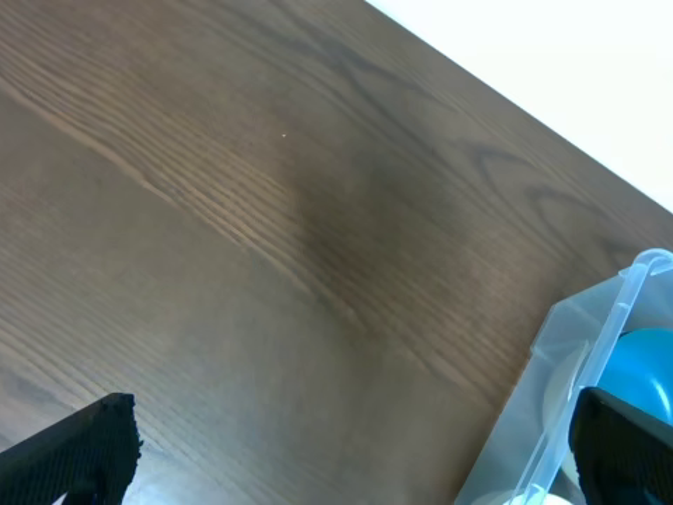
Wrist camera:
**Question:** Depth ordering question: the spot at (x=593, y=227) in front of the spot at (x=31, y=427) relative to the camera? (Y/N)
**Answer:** N

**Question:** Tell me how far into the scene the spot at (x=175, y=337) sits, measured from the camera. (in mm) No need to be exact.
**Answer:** ~408 millimeters

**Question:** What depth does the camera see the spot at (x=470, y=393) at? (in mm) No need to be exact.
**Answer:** ~451 millimeters

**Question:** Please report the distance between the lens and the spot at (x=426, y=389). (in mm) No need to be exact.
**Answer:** ~443 millimeters

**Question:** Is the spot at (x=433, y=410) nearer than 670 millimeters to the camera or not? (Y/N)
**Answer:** Y

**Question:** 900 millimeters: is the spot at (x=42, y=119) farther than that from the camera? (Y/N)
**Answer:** N

